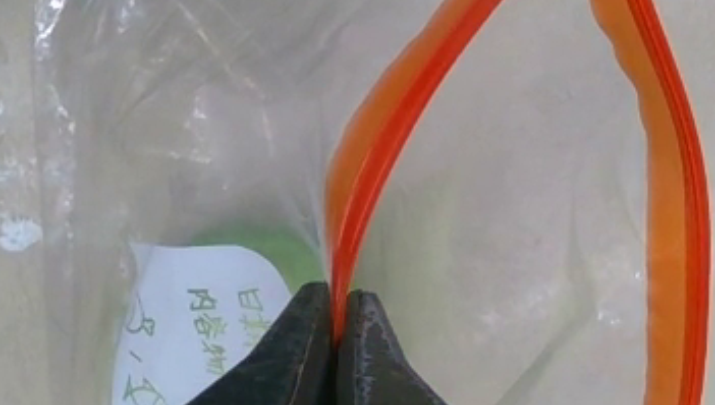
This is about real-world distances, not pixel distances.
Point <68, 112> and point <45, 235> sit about 5.0 cm from each other.
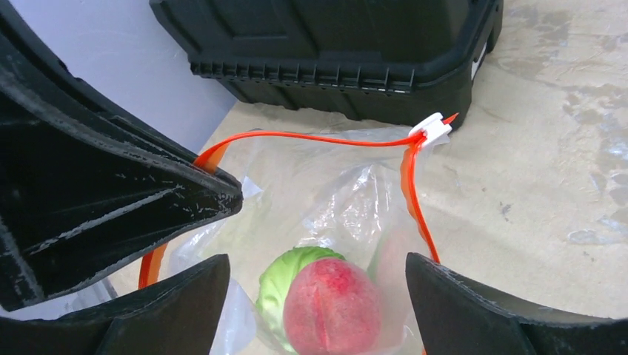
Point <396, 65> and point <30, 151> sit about 26.4 cm from each other.
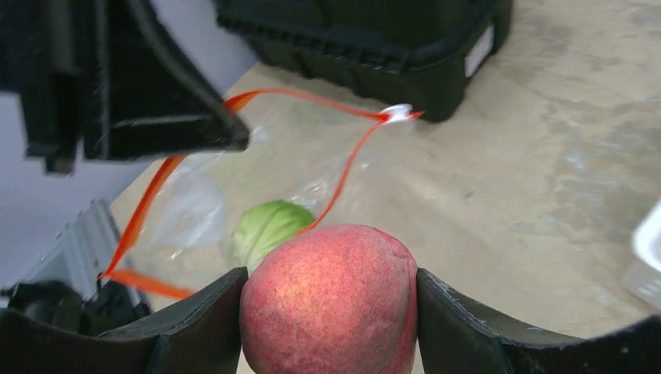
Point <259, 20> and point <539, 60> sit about 36.5 cm from each other.
